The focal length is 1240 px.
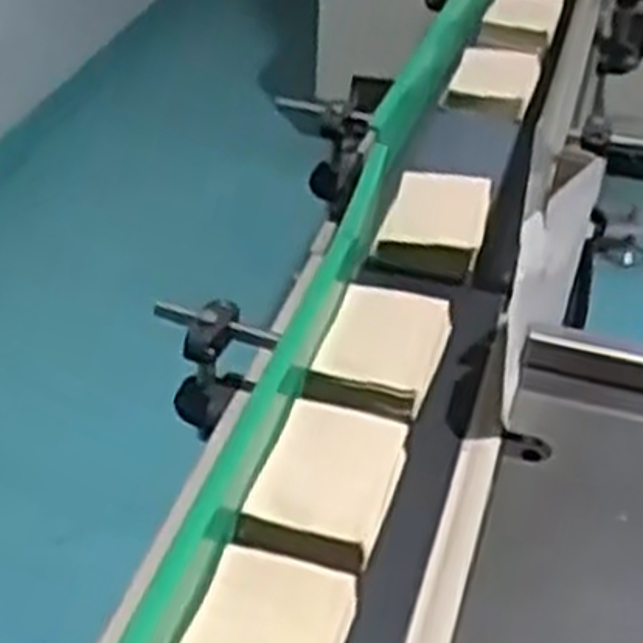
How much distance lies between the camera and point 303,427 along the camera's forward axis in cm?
69.9

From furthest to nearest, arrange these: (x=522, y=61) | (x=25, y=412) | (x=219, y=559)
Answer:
1. (x=25, y=412)
2. (x=522, y=61)
3. (x=219, y=559)

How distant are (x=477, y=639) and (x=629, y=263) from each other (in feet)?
6.62

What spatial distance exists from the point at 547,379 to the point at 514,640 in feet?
0.62

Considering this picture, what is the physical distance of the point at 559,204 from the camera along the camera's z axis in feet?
2.62

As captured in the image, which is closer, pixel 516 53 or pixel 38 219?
pixel 516 53

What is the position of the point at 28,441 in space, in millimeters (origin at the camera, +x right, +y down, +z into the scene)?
(-497, 204, 2081)

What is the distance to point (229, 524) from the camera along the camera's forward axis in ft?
2.15

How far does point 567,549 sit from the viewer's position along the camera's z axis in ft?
2.33

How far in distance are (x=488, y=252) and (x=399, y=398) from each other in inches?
7.67

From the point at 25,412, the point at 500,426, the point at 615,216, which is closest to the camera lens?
the point at 500,426

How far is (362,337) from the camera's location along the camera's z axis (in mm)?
795

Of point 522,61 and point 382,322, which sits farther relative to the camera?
point 522,61

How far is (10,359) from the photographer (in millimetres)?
2117

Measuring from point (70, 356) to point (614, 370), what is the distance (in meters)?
1.48

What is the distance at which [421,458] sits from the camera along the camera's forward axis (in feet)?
2.44

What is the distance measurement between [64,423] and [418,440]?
1.45m

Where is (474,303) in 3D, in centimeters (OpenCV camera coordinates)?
(10.5, -1.2, 86.8)

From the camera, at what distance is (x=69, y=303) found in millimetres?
2115

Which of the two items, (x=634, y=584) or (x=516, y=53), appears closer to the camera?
(x=634, y=584)

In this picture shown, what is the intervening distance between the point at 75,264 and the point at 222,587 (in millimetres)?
1618

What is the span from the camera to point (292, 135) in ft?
8.64

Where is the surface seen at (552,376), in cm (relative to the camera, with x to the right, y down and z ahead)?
(14.8, 3.5, 81.3)
